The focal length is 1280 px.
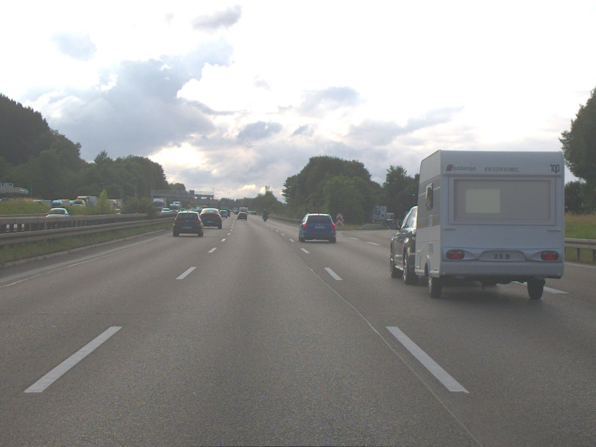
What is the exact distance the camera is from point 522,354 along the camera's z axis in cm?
1390

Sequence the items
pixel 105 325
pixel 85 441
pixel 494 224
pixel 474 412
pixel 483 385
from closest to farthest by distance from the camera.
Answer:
pixel 85 441 < pixel 474 412 < pixel 483 385 < pixel 105 325 < pixel 494 224

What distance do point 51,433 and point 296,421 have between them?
1.77 metres

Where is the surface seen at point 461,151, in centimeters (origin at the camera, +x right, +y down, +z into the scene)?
(250, -109, 1956)

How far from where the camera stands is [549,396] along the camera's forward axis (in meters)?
10.6

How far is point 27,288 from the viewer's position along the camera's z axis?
954 inches

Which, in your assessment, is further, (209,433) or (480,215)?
(480,215)

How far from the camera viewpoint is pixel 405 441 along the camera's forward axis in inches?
337

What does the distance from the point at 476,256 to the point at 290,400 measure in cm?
933

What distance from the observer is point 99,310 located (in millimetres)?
19202

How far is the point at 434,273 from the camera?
22734mm

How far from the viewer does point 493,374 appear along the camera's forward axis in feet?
39.3

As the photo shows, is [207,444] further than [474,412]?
No

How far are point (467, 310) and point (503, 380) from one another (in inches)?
327

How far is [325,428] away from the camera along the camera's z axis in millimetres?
8927

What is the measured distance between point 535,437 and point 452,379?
3.03 m

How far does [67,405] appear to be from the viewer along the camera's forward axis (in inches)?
391

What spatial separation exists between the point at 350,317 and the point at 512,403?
8.22 metres

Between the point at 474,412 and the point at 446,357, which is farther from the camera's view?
the point at 446,357

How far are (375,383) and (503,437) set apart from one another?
2.65 metres

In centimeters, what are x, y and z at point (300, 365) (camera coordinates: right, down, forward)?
(3, 140, 1268)

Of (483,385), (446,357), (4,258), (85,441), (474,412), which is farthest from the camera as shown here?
(4,258)

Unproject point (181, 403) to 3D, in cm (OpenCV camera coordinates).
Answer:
(-93, 143, 1017)
